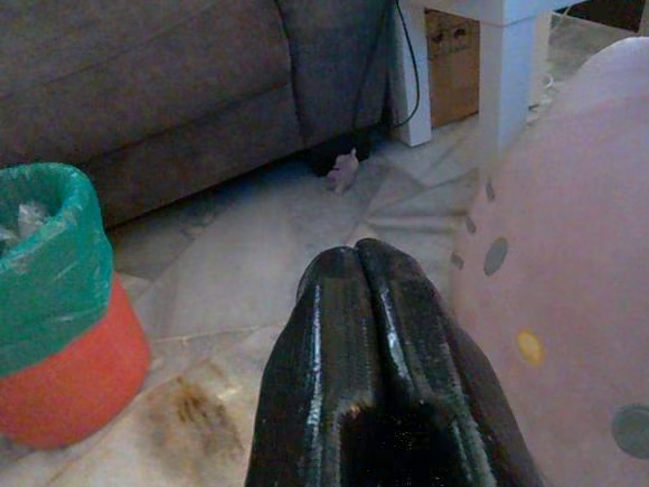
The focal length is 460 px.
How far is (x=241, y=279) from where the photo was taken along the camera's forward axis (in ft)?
2.544

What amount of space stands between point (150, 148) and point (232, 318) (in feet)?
1.061

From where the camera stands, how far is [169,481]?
21.06 inches

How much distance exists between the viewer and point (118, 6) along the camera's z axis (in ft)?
2.059

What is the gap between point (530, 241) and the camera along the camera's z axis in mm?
428

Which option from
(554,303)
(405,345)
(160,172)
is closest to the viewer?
(405,345)

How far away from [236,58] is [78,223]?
1.254 feet

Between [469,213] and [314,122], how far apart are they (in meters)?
0.410

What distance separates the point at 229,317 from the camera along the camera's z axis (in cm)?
71.8

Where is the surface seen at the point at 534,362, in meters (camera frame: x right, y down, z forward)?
(0.187, 0.106, 0.405)

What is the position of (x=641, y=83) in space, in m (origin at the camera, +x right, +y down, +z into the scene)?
(0.288, -0.145, 0.405)

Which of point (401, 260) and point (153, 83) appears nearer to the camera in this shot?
point (401, 260)

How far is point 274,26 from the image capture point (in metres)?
0.729

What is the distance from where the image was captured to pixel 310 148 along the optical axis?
2.987 feet

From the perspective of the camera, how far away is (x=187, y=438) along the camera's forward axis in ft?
1.878

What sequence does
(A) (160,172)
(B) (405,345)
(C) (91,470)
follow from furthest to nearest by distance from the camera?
(A) (160,172), (C) (91,470), (B) (405,345)

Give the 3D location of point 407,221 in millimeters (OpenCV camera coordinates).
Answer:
(148, -40, 807)

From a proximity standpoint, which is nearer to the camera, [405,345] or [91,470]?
[405,345]

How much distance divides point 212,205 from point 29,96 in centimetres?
39.3

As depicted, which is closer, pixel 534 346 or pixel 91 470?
pixel 534 346

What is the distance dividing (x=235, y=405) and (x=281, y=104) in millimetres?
515

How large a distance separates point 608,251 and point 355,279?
0.361 m

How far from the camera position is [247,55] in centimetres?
72.5
